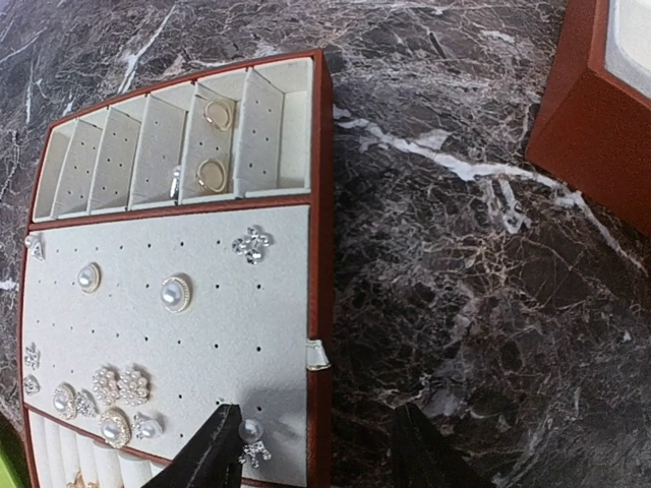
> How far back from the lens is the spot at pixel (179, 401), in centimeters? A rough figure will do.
Around 10 cm.
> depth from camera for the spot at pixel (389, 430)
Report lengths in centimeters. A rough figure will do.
Around 11 cm.
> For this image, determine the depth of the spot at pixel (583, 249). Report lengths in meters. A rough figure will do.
Around 0.10 m.
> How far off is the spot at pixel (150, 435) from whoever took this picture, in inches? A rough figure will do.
Around 4 in.
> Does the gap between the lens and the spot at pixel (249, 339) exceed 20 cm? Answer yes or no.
No.
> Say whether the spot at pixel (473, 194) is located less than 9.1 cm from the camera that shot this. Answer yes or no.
No.
